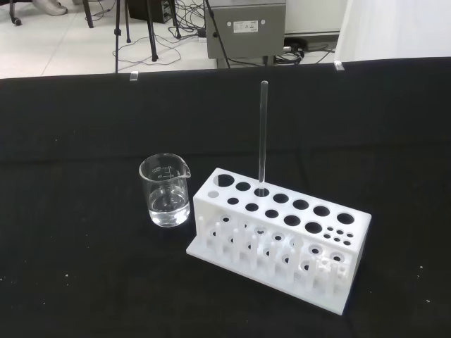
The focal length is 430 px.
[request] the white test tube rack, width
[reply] 0.13 meters
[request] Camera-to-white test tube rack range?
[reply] 0.56 meters
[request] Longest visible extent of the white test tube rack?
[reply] 0.23 meters
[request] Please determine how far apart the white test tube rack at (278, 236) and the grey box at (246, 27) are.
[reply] 2.10 meters
